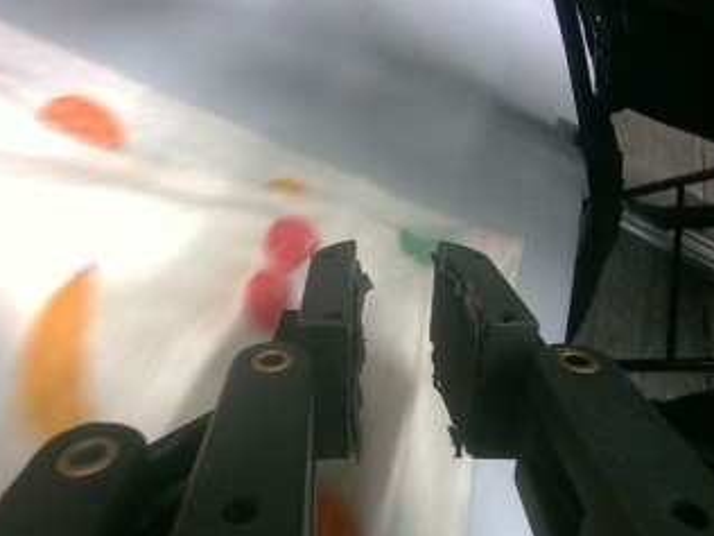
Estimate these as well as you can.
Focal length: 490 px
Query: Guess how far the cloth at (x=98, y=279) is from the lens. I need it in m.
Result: 0.127m
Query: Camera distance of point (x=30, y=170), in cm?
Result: 13.6cm
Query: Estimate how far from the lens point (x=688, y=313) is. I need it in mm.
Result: 1063mm
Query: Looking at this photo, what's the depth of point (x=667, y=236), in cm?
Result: 113.1cm
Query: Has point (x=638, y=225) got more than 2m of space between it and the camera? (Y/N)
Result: N
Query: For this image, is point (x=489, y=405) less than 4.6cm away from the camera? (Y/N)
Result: N
